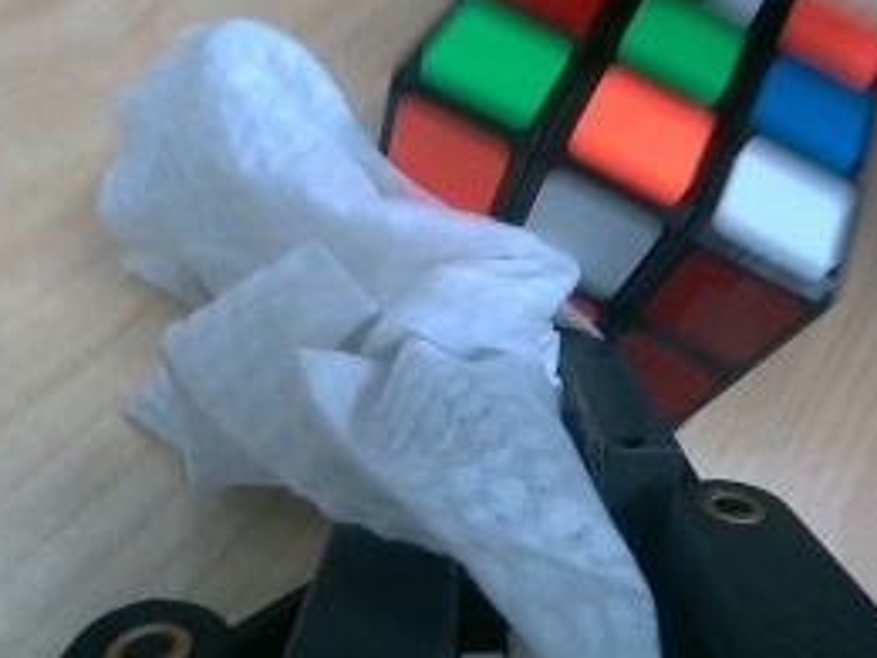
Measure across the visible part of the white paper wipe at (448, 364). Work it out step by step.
Actual span ≈ 3.6 cm
Edges: (329, 515), (541, 248)
Apparent span = √((541 - 329)² + (515 - 248)²) = 341 px
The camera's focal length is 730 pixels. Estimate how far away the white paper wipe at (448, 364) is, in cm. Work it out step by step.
Distance from the camera = focal length · actual span / apparent span = 730 · 3.6 / 341 = 7.7 cm
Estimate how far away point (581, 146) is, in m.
0.081
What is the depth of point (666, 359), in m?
0.087
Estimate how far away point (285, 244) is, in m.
0.088
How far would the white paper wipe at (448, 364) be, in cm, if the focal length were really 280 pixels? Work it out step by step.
Distance from the camera = focal length · actual span / apparent span = 280 · 3.6 / 341 = 3.0 cm
